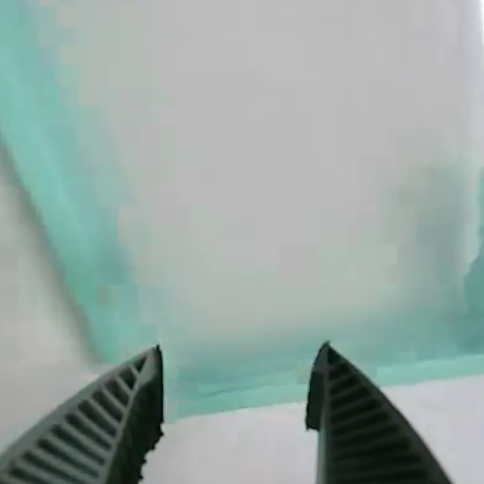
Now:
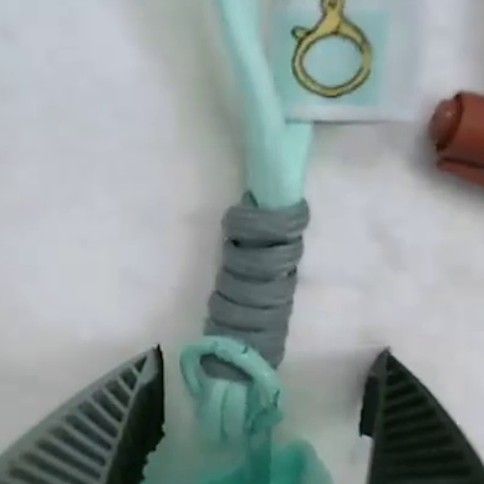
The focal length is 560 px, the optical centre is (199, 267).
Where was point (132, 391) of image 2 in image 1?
on the gripper
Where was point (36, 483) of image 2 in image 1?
on the gripper
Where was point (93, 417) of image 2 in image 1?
on the gripper
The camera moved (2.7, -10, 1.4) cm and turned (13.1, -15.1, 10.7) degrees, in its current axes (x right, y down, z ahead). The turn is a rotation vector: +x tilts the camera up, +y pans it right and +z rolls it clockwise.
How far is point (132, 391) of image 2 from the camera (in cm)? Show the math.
Match in image 1: it moves with the camera, so can't triangulate
Depth by eye ≈ 11.3 cm
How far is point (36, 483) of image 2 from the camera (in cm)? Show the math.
Match in image 1: it moves with the camera, so can't triangulate
Depth by eye ≈ 8.9 cm
